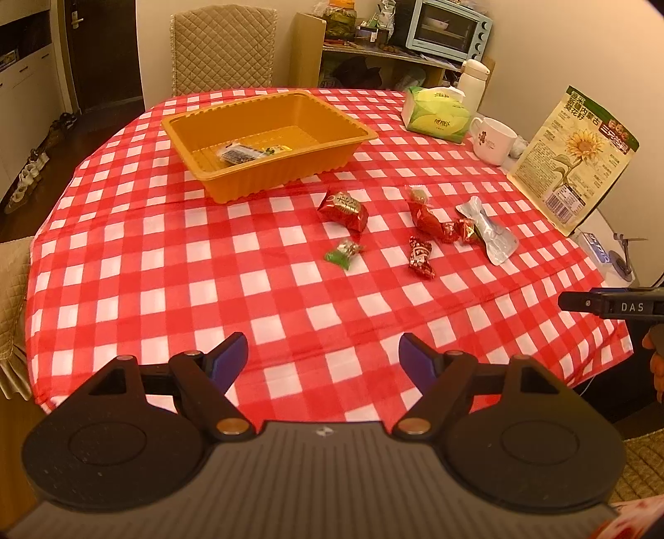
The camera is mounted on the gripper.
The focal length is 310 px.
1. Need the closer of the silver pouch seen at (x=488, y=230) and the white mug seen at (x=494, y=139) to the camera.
the silver pouch
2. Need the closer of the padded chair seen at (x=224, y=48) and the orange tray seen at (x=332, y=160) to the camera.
the orange tray
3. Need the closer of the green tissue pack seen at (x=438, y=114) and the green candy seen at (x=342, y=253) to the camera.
the green candy
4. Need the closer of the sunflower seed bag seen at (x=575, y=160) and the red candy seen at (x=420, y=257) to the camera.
the red candy
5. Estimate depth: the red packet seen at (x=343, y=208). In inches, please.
about 14.1in
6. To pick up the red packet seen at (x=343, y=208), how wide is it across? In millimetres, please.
about 36mm
